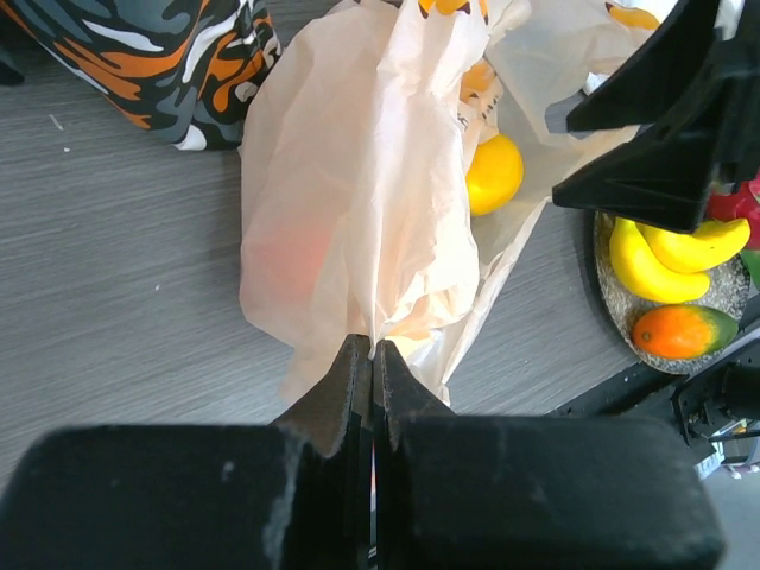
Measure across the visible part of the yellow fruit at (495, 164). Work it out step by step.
True size ≈ 5.5 cm
Opposite edges: (495, 137), (495, 209)
Apparent size = 209 − 137 = 72 px
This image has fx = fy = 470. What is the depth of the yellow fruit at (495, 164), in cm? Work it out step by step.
Depth = focal length × true size / apparent size = 470 × 5.5 / 72 = 35.9 cm
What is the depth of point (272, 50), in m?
0.286
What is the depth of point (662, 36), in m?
0.263
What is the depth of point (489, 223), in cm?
39.4
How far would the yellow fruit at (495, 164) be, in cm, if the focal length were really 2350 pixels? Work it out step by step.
Depth = focal length × true size / apparent size = 2350 × 5.5 / 72 = 179.5 cm
